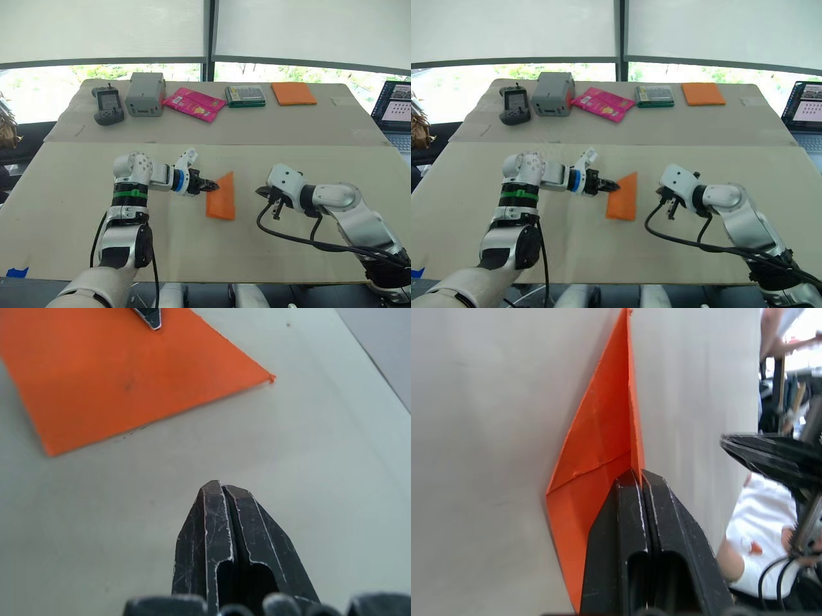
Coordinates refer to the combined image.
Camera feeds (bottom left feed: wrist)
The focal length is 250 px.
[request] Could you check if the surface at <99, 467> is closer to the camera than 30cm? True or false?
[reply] True
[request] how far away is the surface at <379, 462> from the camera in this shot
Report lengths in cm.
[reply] 18.0cm
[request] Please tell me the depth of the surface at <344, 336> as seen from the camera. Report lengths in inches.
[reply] 8.7in
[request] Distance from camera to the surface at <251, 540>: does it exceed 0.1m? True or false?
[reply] False
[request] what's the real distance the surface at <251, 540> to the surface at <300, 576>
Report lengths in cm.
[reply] 1.3cm
